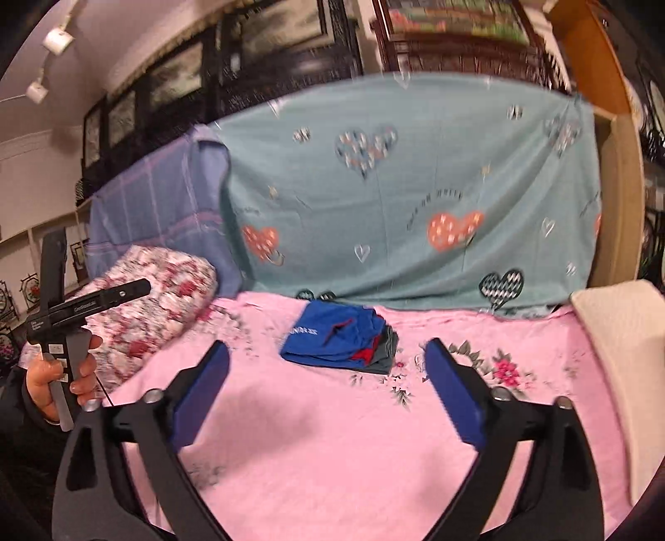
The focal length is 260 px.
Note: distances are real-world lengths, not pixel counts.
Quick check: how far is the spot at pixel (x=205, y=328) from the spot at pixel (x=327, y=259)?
Best guess: 456 millimeters.
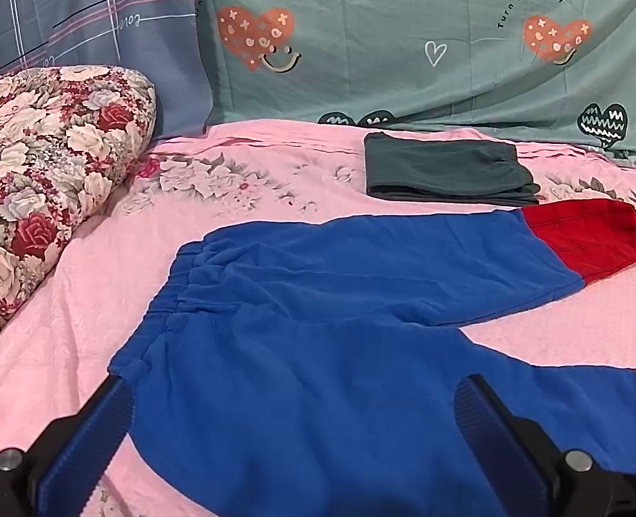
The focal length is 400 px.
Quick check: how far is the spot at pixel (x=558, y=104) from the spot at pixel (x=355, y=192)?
Best guess: 520 millimeters.
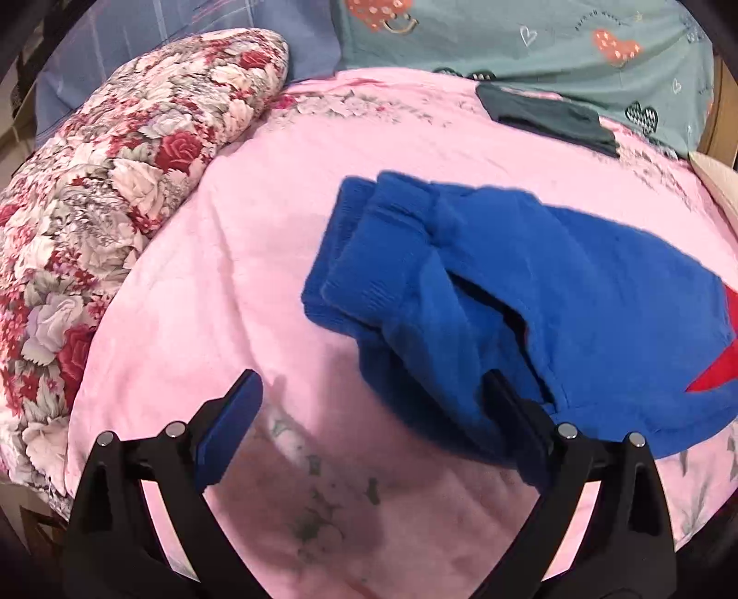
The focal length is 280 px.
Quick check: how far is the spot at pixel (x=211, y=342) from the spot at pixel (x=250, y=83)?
Best guess: 436 millimeters.
